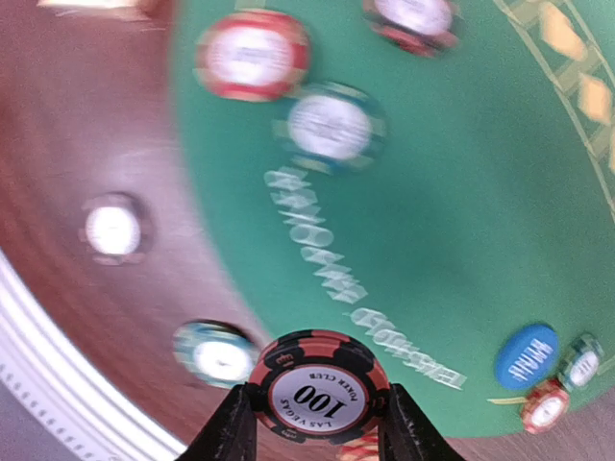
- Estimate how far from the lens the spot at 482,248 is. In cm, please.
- About 15.6 cm.
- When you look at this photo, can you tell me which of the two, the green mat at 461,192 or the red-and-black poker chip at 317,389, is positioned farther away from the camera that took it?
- The green mat.
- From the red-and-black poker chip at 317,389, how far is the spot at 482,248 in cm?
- About 12.0 cm.
